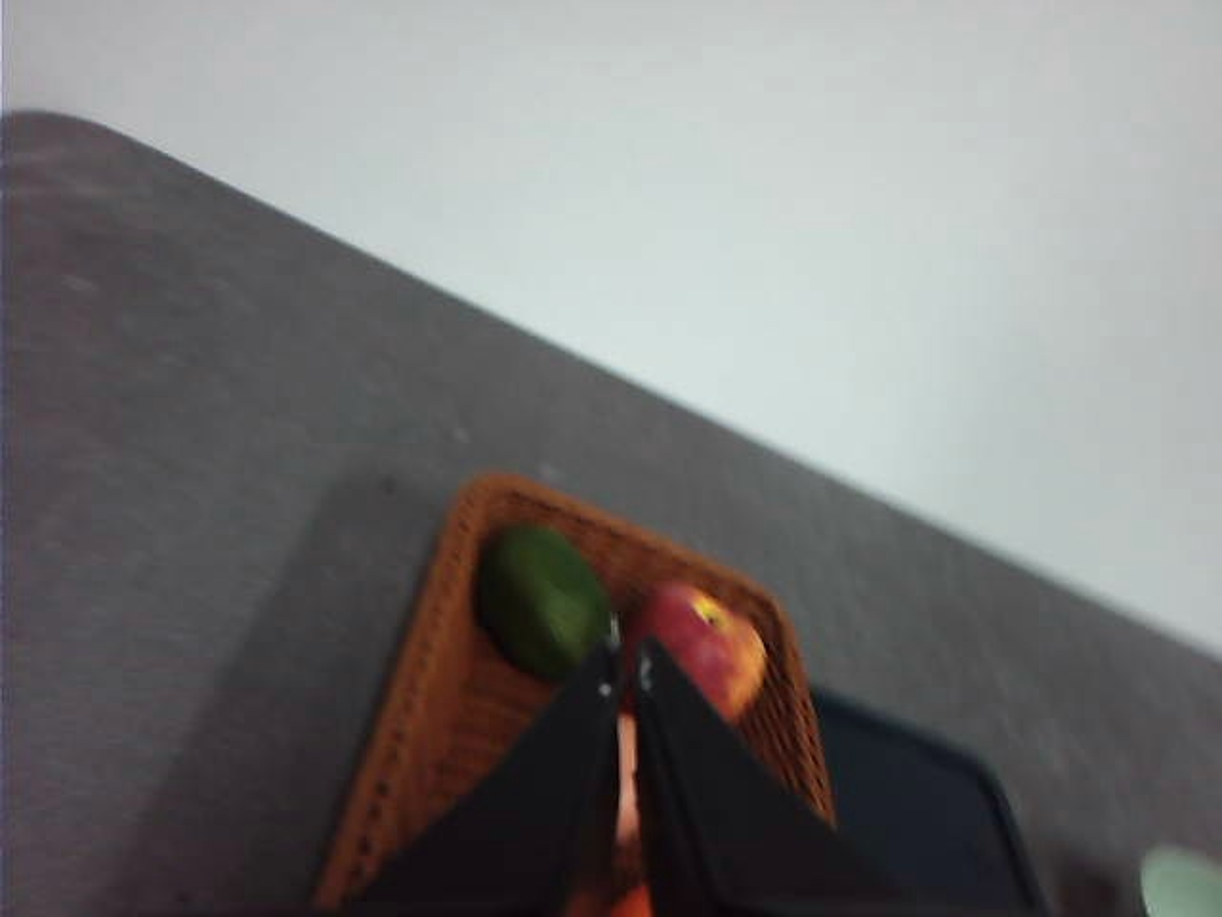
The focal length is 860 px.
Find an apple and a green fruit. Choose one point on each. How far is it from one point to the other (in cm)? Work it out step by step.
Apple: at (715, 644), depth ≈ 39.7 cm
Green fruit: at (545, 606), depth ≈ 40.2 cm
Gap in the image plane ≈ 8.0 cm
Depth gap = 40.2 − 39.7 = 0.5 cm
Distance = √(gap in the image plane² + depth gap²) = √(8.0² + 0.5²) = 8.0 cm
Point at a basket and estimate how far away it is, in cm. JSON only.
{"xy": [455, 705], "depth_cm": 38.3}
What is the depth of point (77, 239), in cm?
53.8
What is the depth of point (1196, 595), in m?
0.911
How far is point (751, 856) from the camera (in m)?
0.074
